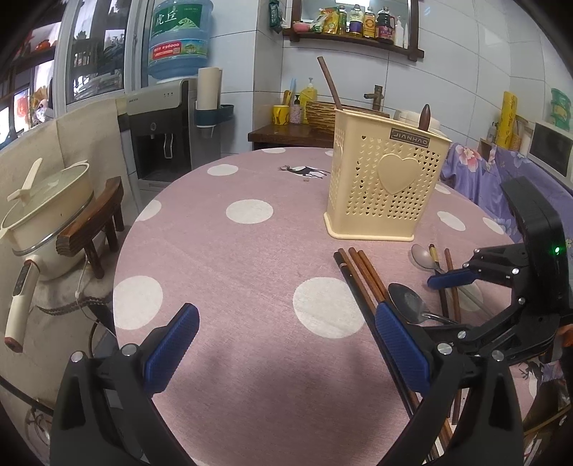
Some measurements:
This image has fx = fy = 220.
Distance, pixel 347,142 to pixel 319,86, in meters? The distance is about 1.105 m.
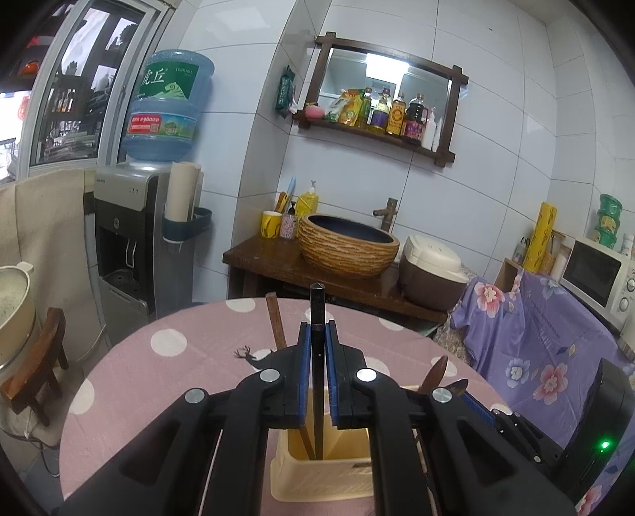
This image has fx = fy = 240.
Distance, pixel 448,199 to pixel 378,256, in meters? The distance is about 0.584 m.
